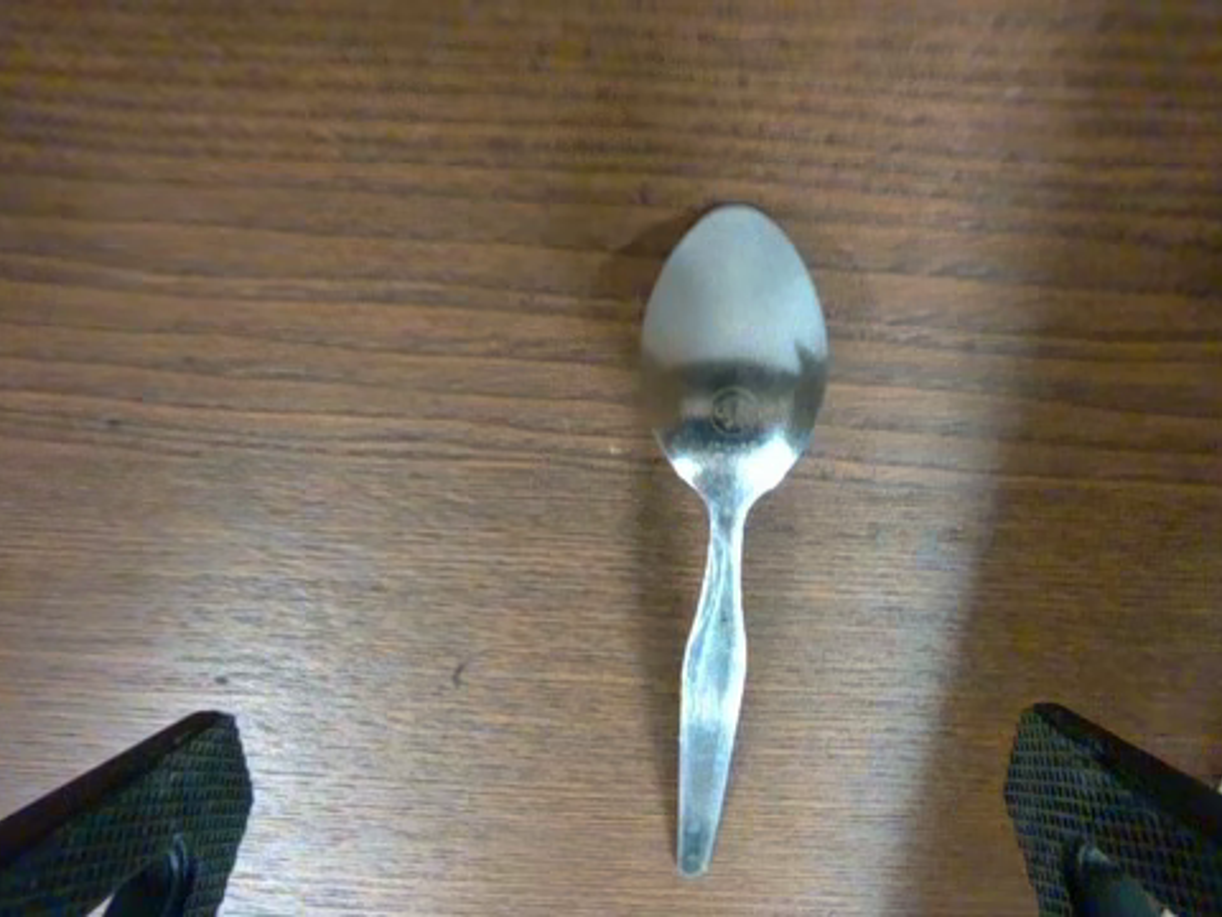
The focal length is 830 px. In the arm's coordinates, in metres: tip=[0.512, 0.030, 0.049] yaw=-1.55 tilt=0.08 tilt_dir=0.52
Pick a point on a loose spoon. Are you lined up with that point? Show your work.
Loose spoon: pixel (714, 587)
Going straight down, the gripper lands at: (641, 530)
Error right in the image ≈ 0.013 m
Error up in the image ≈ -0.007 m
Image right, in the arm's axes = (cos(yaw), sin(yaw)) = (cos(-1.55), sin(-1.55)) = (0.021, -1.000)
Image up, in the arm's axes = (-sin(yaw), cos(yaw)) = (1.000, 0.021)
Move = error right × image right + error up × image up = 0.013 × (0.021, -1.000) + (-0.007) × (1.000, 0.021) = (-0.007, -0.013) m
Goal = tip + move = (0.512, 0.030) + (-0.007, -0.013) = (0.505, 0.017) m
Length of the move = √((-0.007)² + (-0.013)²) = 0.015 m
Lined up (within 0.02 m)? 0.015 < 0.02, so yes
